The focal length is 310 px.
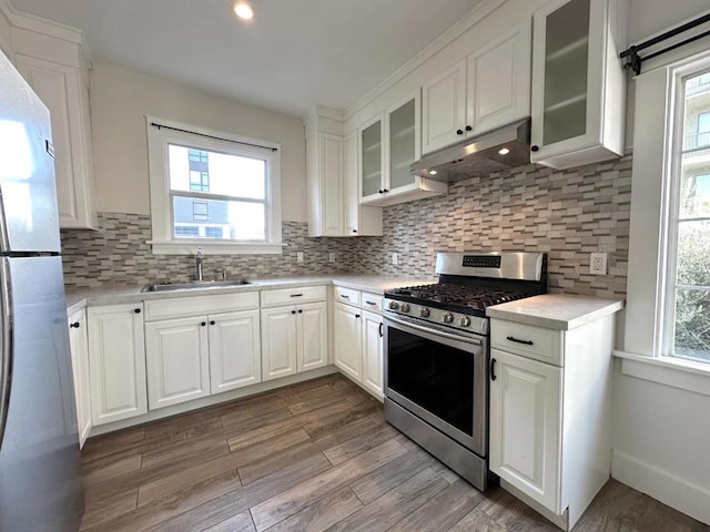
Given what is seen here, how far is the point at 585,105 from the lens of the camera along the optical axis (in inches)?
55.5

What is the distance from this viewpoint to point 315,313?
2721 millimetres

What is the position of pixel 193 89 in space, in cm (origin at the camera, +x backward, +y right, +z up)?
(-265, -140, 153)

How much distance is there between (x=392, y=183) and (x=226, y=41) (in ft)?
4.93

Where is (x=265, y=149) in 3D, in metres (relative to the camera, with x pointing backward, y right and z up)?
(-3.03, -0.88, 1.16)

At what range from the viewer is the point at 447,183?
95.7 inches

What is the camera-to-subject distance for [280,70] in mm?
2369

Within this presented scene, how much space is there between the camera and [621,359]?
1.55 metres

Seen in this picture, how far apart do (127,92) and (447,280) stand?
114 inches

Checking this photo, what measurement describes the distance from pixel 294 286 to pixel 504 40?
2.13 meters

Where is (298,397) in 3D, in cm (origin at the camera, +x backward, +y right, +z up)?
(-247, -45, -106)

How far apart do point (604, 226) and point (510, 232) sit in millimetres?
502

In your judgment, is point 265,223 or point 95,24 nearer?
point 95,24

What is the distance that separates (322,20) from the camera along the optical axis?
72.8 inches

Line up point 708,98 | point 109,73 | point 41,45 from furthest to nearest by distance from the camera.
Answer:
point 109,73
point 41,45
point 708,98

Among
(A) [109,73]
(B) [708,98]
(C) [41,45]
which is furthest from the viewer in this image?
(A) [109,73]

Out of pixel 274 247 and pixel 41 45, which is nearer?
pixel 41 45

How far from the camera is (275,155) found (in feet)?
10.1

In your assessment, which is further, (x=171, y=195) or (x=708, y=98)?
(x=171, y=195)

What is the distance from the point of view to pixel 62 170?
1979 millimetres

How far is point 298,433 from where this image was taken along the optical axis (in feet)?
6.50

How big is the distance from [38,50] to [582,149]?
3109 mm

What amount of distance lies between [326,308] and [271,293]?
21.4 inches
